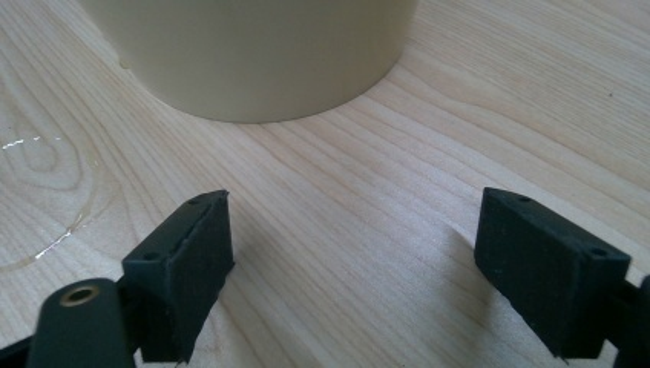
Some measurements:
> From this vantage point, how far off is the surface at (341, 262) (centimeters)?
10.1cm
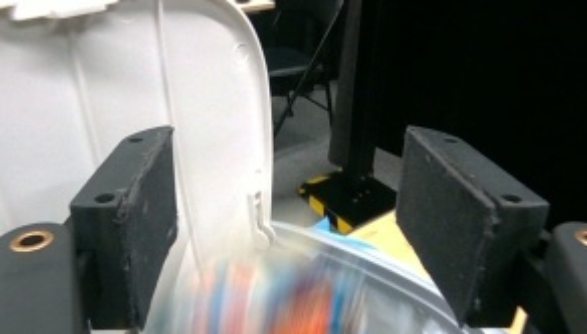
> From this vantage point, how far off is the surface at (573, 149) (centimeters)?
108.7cm
